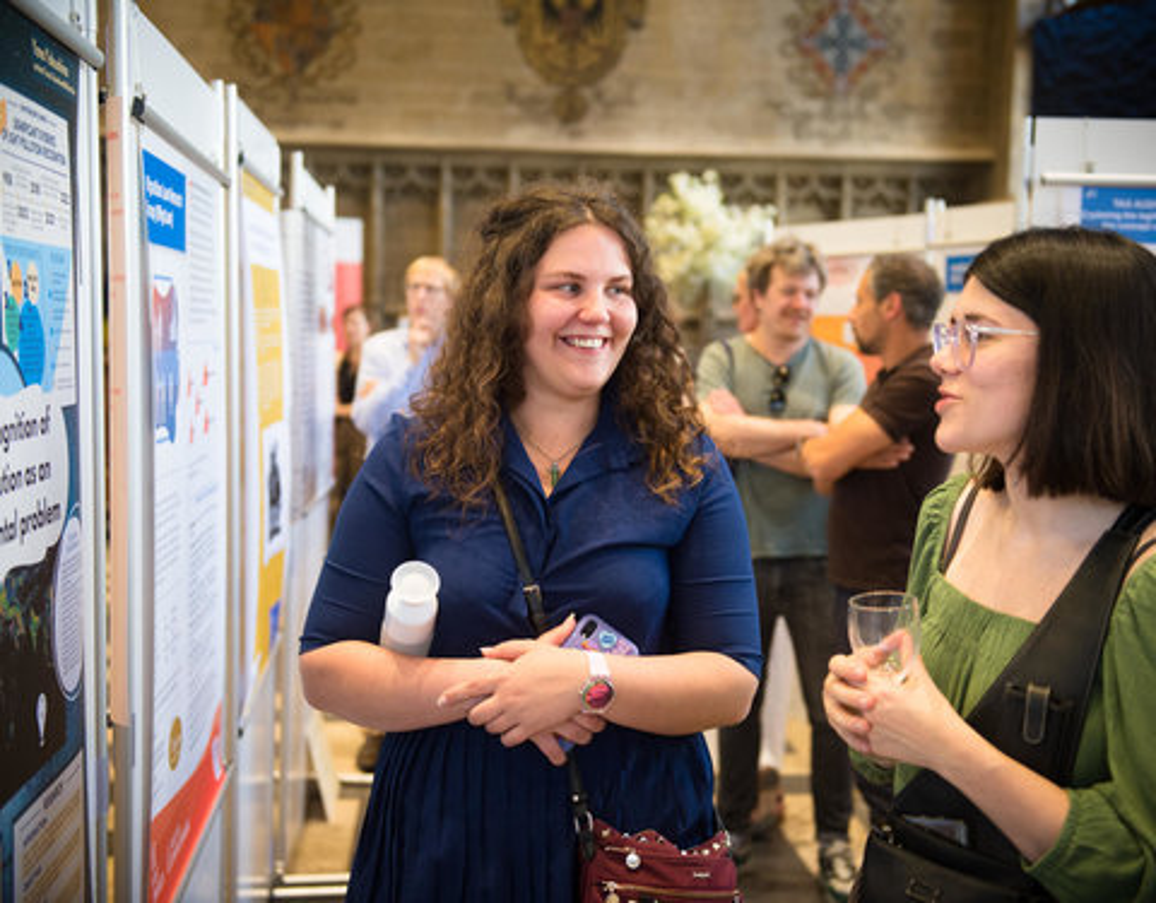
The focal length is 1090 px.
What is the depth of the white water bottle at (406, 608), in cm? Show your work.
Edges: (419, 561), (403, 655)
Real size ≈ 13.5 cm
Size in pixels = √((419 - 403)² + (655 - 561)²) = 95 px
Depth = focal length · real size / size in pixels = 1090 · 13.5 / 95 = 154.9 cm
